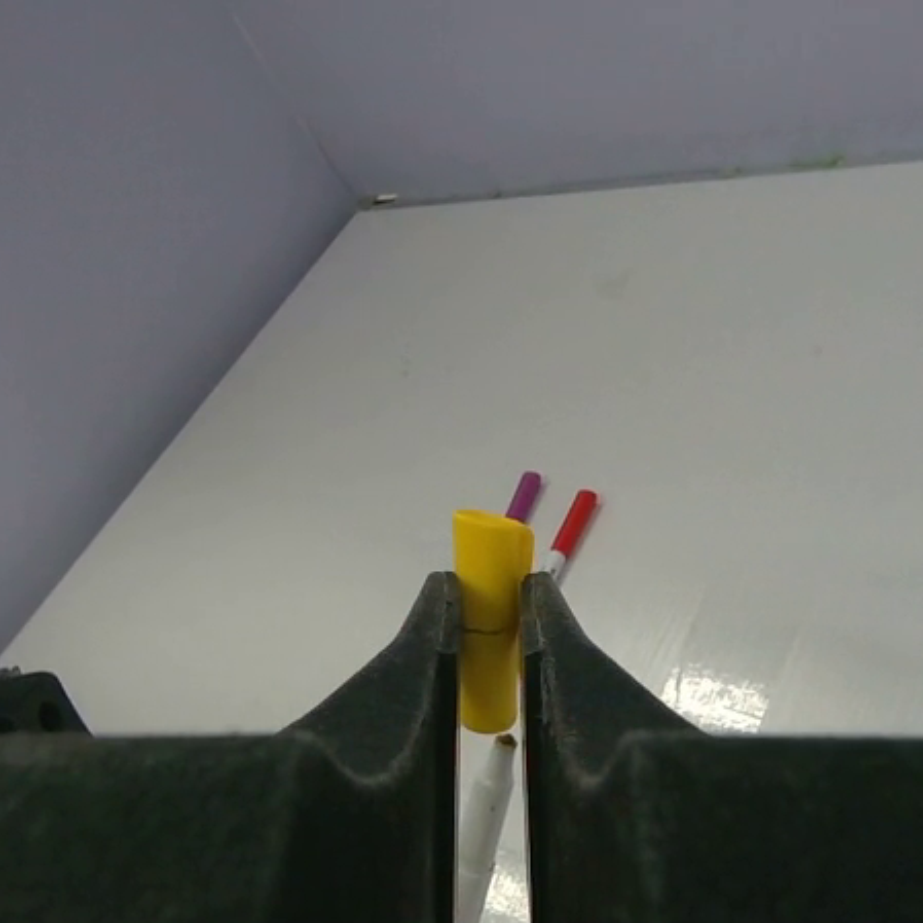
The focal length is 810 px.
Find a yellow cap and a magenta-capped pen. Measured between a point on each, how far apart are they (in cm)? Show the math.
Yellow cap: pixel (492, 545), depth ~ 13.8 cm
Magenta-capped pen: pixel (529, 488), depth ~ 48.6 cm
Gap across the image ~ 2.6 cm
Depth gap = 48.6 - 13.8 = 34.8 cm
Total distance = sqrt(gap across the image**2 + depth gap**2) = sqrt(2.6**2 + 34.8**2) = 34.9 cm
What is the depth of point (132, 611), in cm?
60.6
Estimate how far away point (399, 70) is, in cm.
71.7
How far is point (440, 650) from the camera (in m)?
0.104
